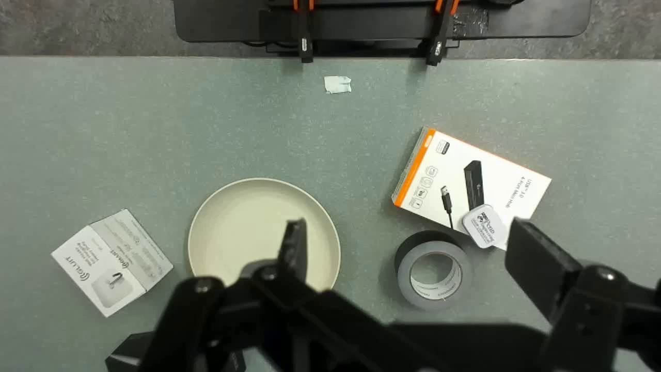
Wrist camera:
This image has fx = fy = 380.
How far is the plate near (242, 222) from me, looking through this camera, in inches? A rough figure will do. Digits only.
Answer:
25
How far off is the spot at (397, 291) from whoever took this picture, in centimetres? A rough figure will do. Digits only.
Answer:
66
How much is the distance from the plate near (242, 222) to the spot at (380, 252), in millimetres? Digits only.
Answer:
239
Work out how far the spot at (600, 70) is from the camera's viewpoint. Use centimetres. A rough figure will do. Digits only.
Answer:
55
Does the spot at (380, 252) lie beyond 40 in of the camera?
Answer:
no
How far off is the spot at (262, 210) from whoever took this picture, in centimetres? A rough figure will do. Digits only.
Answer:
63
